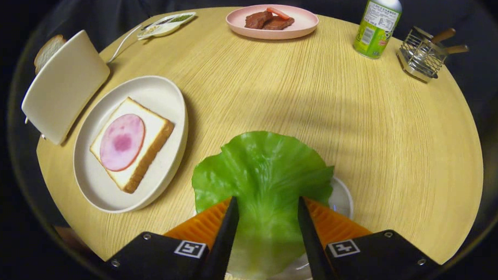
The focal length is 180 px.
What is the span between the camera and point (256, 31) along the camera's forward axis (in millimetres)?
246

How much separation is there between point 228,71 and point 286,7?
0.291m

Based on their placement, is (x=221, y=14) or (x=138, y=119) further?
(x=221, y=14)

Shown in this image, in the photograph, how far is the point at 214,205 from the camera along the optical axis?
132 mm

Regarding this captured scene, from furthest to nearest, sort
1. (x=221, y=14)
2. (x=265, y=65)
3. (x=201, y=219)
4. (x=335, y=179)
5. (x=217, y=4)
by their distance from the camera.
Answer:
(x=217, y=4), (x=221, y=14), (x=265, y=65), (x=335, y=179), (x=201, y=219)

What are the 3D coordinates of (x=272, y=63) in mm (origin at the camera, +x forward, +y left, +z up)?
(246, -34, 132)

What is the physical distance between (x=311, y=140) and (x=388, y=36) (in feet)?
0.804

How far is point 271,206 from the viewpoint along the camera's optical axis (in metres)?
0.135

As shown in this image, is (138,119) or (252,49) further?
(252,49)

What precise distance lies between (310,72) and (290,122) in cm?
10.3

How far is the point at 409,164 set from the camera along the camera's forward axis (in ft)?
0.488

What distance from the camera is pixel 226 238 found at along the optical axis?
0.096 m

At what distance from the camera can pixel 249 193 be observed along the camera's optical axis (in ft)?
0.469

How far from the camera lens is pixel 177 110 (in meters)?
0.203

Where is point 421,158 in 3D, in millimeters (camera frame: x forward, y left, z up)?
(148, -219, -33)

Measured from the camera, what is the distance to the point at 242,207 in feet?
0.462

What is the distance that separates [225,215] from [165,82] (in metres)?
0.192

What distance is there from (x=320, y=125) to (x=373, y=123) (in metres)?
0.073

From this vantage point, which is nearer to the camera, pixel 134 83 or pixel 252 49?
pixel 134 83

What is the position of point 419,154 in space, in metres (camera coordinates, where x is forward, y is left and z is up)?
(0.151, -0.216, -0.027)

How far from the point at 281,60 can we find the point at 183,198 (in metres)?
0.254

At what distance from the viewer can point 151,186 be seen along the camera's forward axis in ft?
0.553

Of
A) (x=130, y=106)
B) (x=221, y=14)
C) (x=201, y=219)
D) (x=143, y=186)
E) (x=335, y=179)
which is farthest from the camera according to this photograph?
(x=221, y=14)
